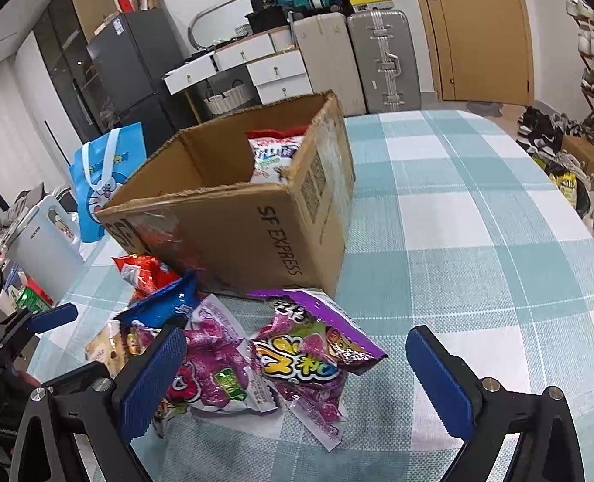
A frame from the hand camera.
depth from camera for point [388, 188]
Its depth is about 26.7 cm.

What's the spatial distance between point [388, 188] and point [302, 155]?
Looks like 16.4 cm.

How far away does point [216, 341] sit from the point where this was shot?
Approximately 15.5 cm.

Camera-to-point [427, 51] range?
150.8 cm or so.

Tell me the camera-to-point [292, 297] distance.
Roughly 12.4 cm.

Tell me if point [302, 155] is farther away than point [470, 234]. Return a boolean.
false

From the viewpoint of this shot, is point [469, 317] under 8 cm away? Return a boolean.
false

